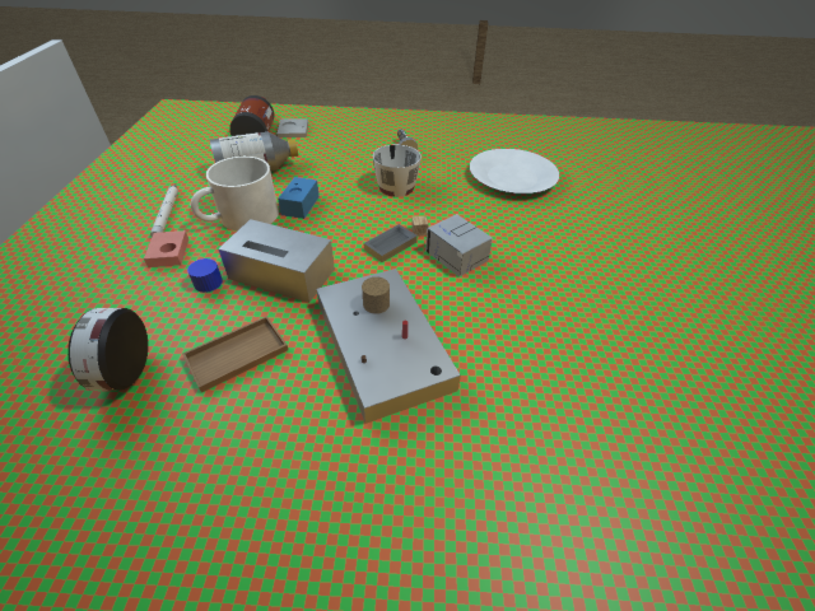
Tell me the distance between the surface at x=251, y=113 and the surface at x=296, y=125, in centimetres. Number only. 11.4
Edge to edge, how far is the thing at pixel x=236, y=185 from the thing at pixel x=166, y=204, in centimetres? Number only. 5.9
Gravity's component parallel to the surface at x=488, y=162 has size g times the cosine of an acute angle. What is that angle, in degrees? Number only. 68
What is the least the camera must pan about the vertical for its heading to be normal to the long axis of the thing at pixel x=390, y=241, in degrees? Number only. 44
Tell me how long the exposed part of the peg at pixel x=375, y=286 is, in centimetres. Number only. 3.0
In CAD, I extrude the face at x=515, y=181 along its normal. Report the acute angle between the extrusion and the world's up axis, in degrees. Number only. 1
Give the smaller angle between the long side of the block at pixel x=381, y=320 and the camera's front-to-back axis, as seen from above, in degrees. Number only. 24
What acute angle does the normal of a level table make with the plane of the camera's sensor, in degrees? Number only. 45
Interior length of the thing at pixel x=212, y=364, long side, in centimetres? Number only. 9.7
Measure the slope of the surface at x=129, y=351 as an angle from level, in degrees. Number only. 90
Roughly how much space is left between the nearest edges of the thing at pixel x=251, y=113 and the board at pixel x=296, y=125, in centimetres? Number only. 1.3
